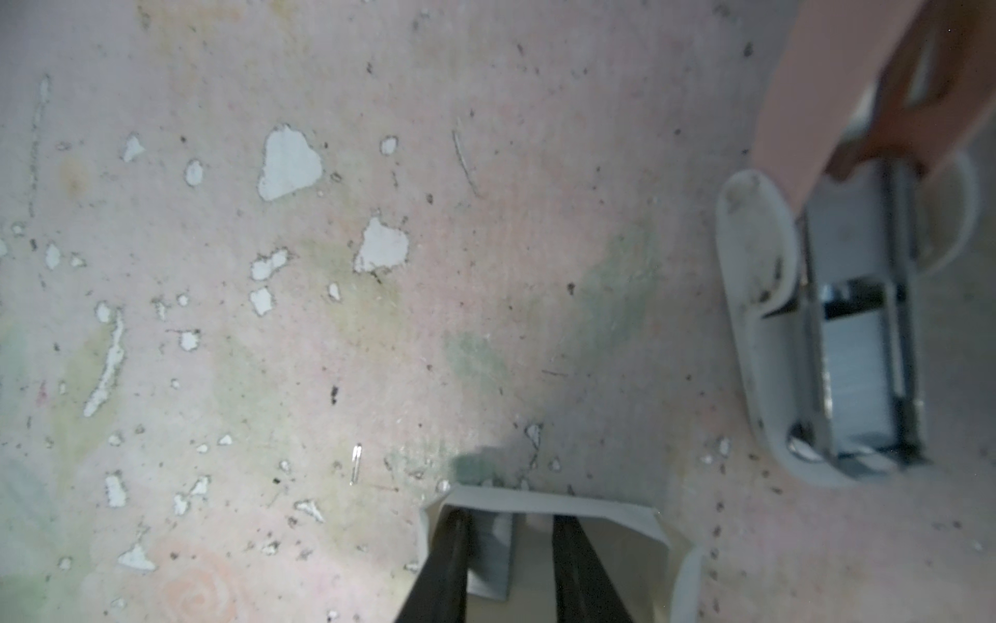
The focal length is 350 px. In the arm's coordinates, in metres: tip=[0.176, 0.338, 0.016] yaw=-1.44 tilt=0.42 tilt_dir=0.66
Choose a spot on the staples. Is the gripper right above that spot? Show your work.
Staples: pixel (490, 561)
Spot straight below the gripper: (502, 526)
Offset right in the picture ≈ -0.003 m
Offset up in the picture ≈ -0.008 m
Picture right, in the arm's axes = (cos(yaw), sin(yaw)) = (cos(-1.44), sin(-1.44)) = (0.130, -0.991)
Picture up, in the arm's axes = (-sin(yaw), cos(yaw)) = (0.991, 0.130)
Move = offset right * picture right + offset up * picture up = -0.003 * (0.130, -0.991) + (-0.008) * (0.991, 0.130) = (-0.008, 0.002) m
New position = tip + move = (0.176, 0.338) + (-0.008, 0.002) = (0.168, 0.340) m
Distance to move = sqrt((-0.008)^2 + 0.002^2) = 0.008 m
Lined up (within 0.02 m)? 0.008 < 0.02, so yes
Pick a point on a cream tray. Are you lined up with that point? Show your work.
Cream tray: pixel (593, 509)
Spot straight below the gripper: (502, 526)
Offset right in the picture ≈ 0.023 m
Offset up in the picture ≈ 0.007 m
Picture right, in the arm's axes = (cos(yaw), sin(yaw)) = (cos(-1.44), sin(-1.44)) = (0.130, -0.991)
Picture up, in the arm's axes = (-sin(yaw), cos(yaw)) = (0.991, 0.130)
Move = offset right * picture right + offset up * picture up = 0.023 * (0.130, -0.991) + 0.007 * (0.991, 0.130) = (0.010, -0.022) m
New position = tip + move = (0.176, 0.338) + (0.010, -0.022) = (0.186, 0.316) m
Distance to move = sqrt(0.010^2 + (-0.022)^2) = 0.024 m
Lined up (within 0.02 m)? 0.024 >= 0.02, so no
